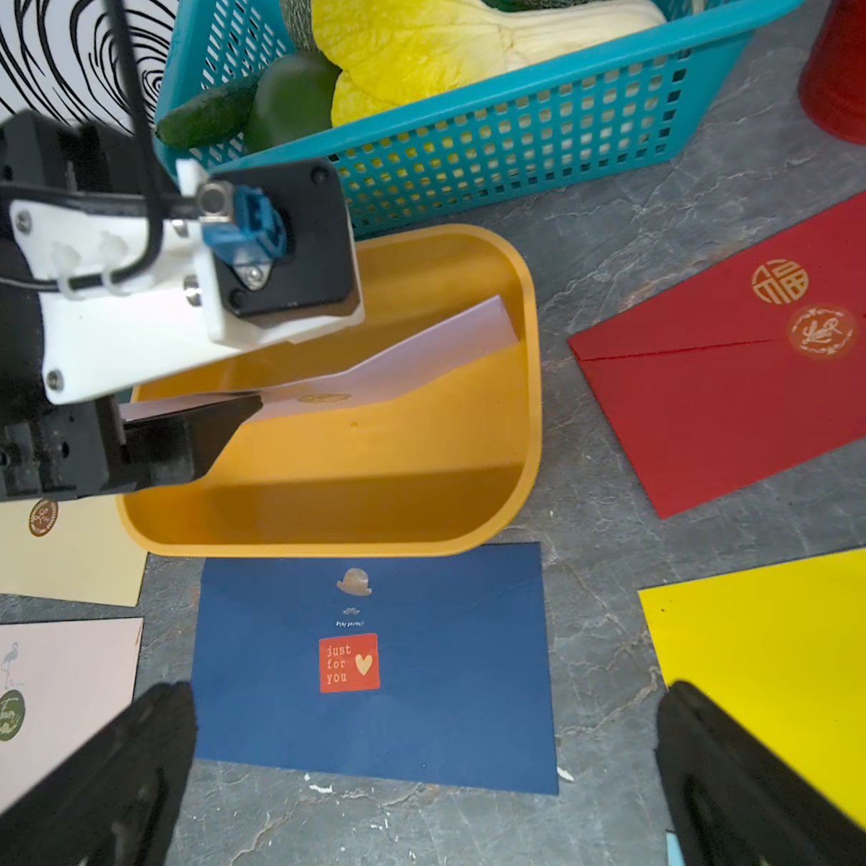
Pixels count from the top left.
> How far is the red square sticker from me, looking through this camera?
27.9 cm
> How far is the paper at (448, 719) from me, looking through this camera?
25.3 cm
> How far is the teal basket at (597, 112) from me, looking through this camera?
25.6 cm
> Which way, and how far, should the hand shift sideways to be centered on the red square sticker?
4.6 cm left
> Q: lateral offset of the paper at (448, 719) from the end effector's fingertips.
1.1 cm right
> What lateral correction lines the TCP up with the teal basket?
8.9 cm right
